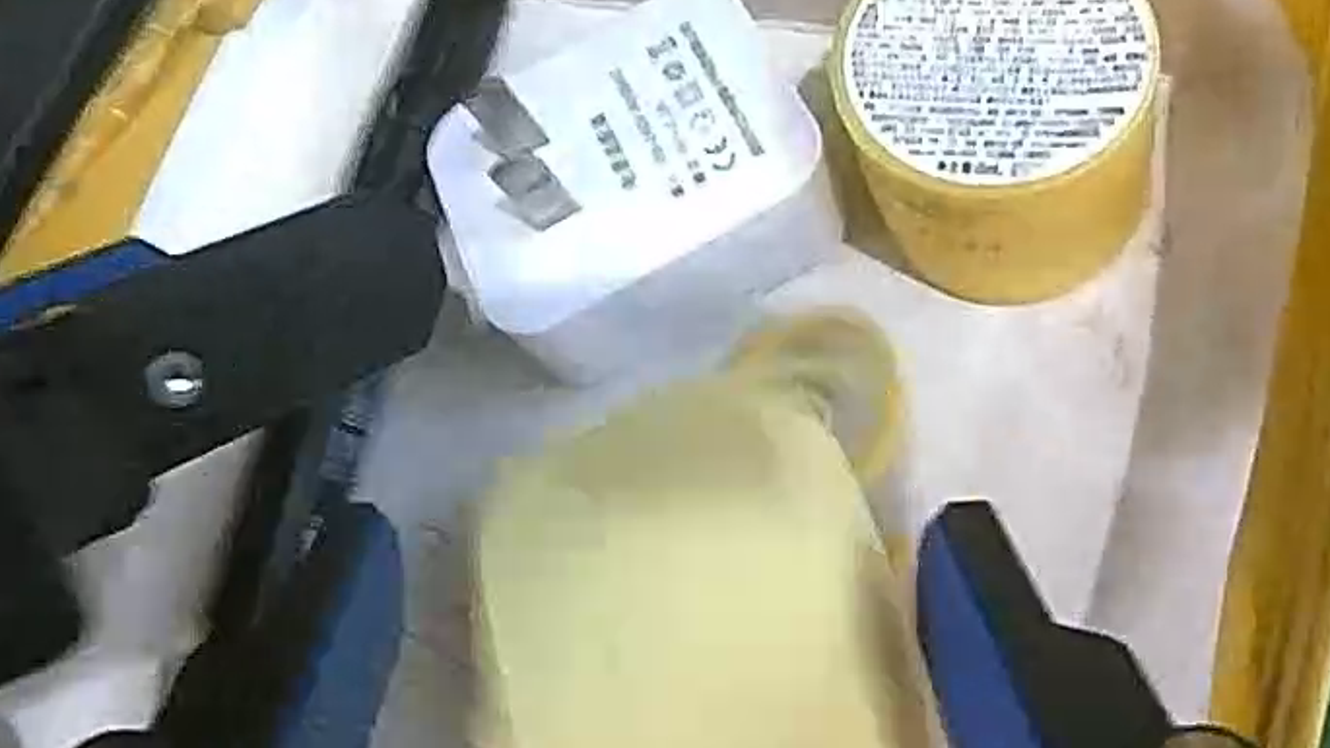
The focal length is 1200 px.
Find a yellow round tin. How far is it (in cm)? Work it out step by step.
Position in the image: (1000, 129)
Edges: (823, 105), (1159, 122)
Size in pixels = √((1159 - 823)² + (122 - 105)²) = 336 px
True size ≈ 4.0 cm
Depth = focal length · true size / size in pixels = 1200 · 4.0 / 336 = 14.3 cm
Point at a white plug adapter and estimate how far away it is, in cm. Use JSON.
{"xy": [631, 187], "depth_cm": 15.4}
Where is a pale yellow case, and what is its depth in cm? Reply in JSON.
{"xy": [690, 673], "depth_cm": 11.8}
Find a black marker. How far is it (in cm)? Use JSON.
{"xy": [437, 51], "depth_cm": 19.1}
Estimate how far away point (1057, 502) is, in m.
0.14
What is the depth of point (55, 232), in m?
0.18
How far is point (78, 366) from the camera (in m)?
0.09
